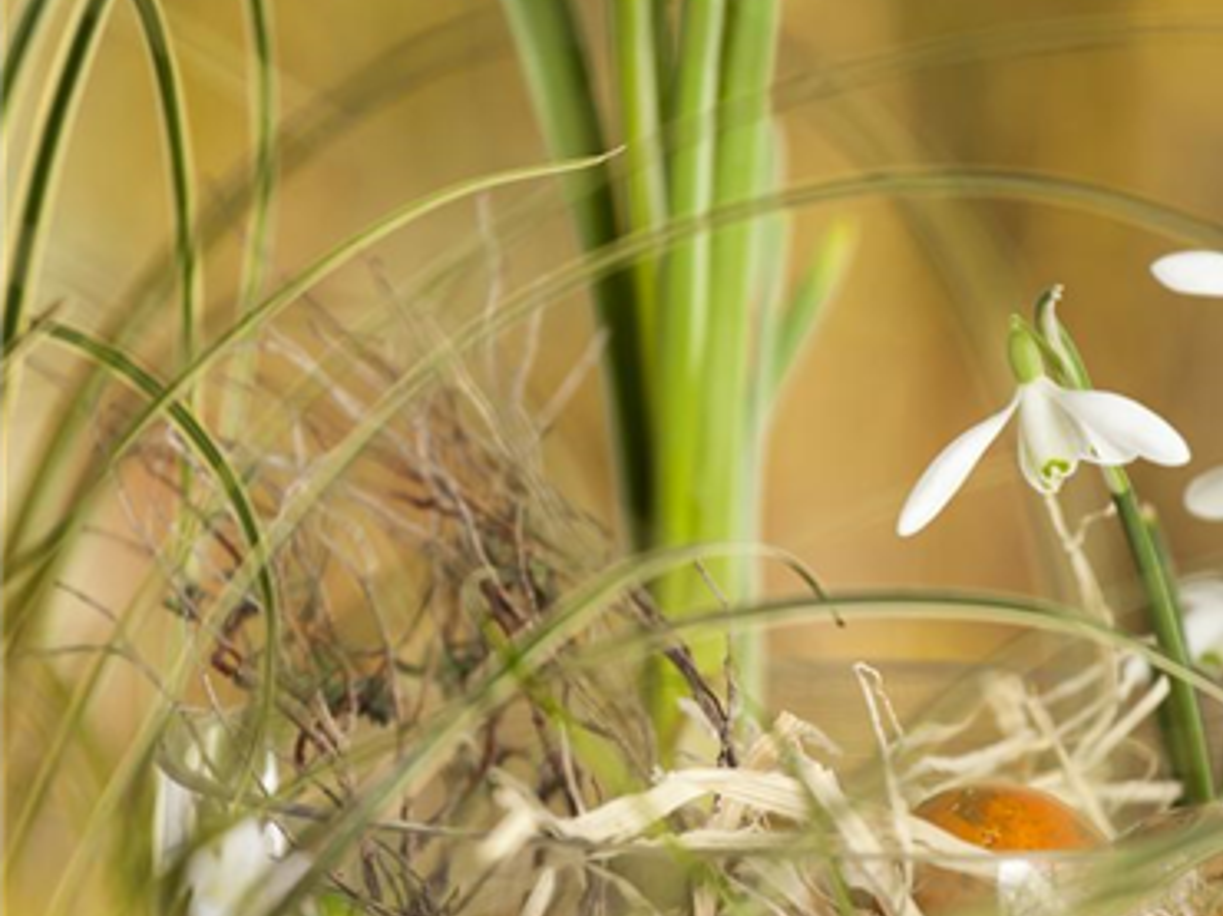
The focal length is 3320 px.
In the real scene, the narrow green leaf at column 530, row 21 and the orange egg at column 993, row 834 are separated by 176mm, point to point.
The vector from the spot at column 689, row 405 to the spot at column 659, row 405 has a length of 5mm.
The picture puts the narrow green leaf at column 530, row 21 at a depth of 518mm.
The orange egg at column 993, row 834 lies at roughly 398mm from the camera.
